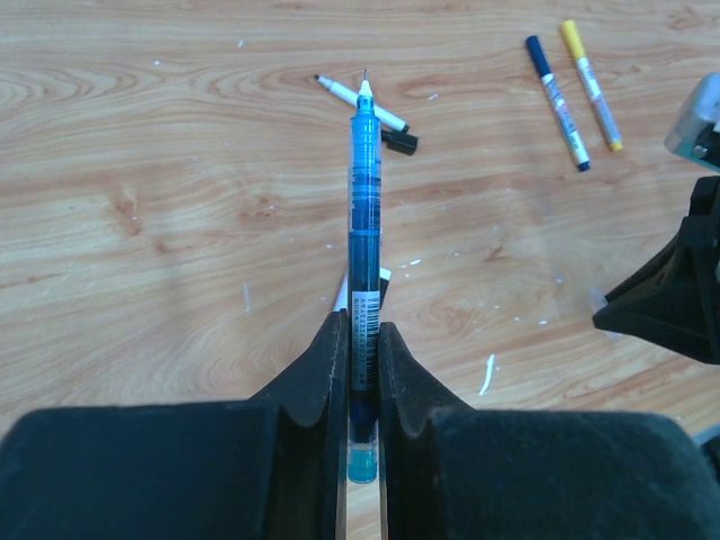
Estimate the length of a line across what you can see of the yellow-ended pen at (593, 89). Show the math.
Physical size ≈ 14.2 cm
Edges: (566, 22), (618, 150)
Size in pixels = sqrt((618 - 566)^2 + (150 - 22)^2) = 138 px
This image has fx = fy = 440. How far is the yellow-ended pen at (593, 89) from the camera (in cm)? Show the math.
Distance = focal length * physical size / size in pixels = 440 * 14.2 / 138 = 45.3 cm
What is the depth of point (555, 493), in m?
0.030
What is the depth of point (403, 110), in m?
0.373
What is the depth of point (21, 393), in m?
0.257
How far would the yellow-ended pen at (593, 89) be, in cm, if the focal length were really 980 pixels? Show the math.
Distance = focal length * physical size / size in pixels = 980 * 14.2 / 138 = 100.8 cm
